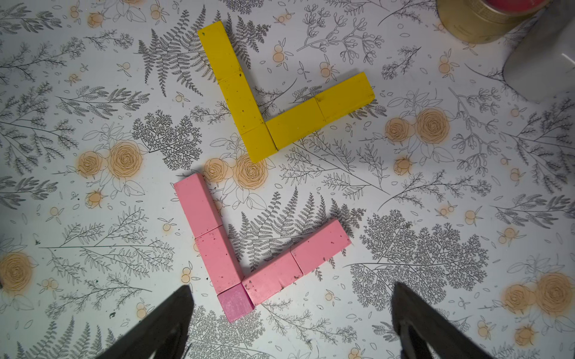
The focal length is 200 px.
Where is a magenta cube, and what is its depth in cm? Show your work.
Position in the image: (235, 303)
Edges: (223, 309), (248, 295)
Size in the image = √((248 − 223)² + (309 − 295)²) = 29 px
Physical size ≈ 3.0 cm
Distance from the camera = focal length × physical size / size in the image = 200 × 3.0 / 29 = 20.7 cm
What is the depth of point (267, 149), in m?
0.223
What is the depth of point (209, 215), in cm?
22.0
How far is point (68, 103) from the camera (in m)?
0.241
